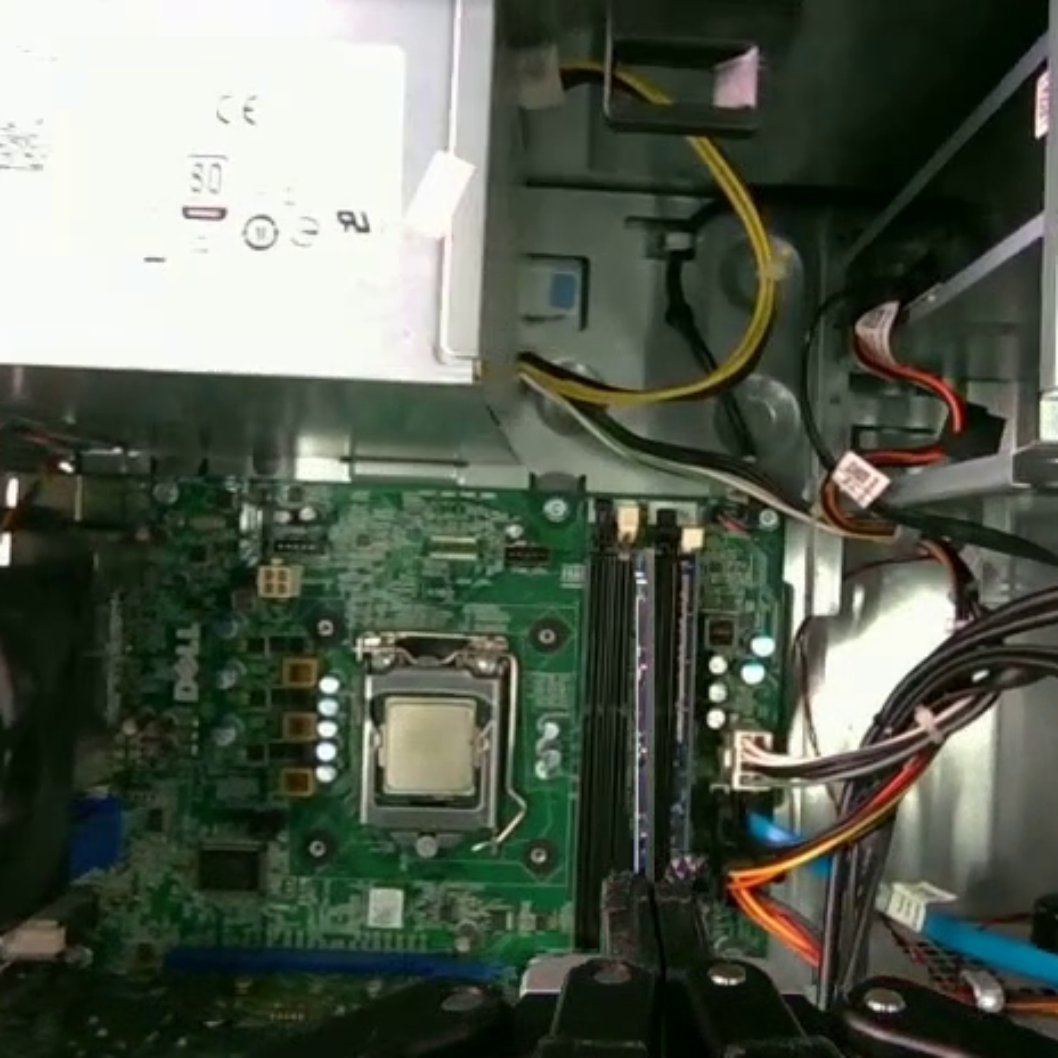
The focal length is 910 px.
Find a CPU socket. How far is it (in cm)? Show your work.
Position in the image: (441, 694)
Edge pixels: (437, 635), (437, 835)
Size in pixels = 835 - 635 = 200 px
Physical size ≈ 6.7 cm
Distance = focal length · physical size / size in pixels = 910 · 6.7 / 200 = 30.5 cm
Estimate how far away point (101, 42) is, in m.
0.165
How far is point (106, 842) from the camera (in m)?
0.297
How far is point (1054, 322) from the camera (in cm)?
16.4
